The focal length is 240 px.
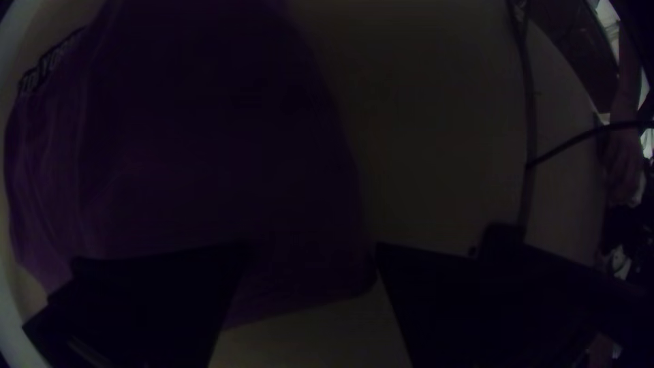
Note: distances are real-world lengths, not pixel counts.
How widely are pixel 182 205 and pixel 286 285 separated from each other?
5.7 centimetres

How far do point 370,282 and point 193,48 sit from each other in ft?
0.44

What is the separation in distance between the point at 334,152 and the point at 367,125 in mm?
31

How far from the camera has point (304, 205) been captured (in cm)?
9.5

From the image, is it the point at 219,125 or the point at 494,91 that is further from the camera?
the point at 494,91

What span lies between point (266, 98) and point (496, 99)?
5.88 inches

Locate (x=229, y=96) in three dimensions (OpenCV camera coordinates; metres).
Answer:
(-0.033, -0.038, 0.088)

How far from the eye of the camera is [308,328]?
12.1cm

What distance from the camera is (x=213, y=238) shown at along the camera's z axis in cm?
9.3

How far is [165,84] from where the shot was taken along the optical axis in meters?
0.08

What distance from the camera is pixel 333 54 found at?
0.11 m

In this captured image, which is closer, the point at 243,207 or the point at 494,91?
the point at 243,207

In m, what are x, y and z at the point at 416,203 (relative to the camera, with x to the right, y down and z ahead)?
(0.057, 0.008, 0.117)

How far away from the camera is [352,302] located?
12.0 cm

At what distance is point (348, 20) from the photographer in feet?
0.35

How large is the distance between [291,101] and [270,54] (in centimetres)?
2.4

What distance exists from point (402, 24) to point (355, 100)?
0.06 meters

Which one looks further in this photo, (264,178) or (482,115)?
(482,115)

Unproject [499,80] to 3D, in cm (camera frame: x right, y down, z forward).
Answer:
(13.5, -7.8, 11.3)

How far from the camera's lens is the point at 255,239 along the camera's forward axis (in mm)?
95

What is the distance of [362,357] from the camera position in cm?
12.5
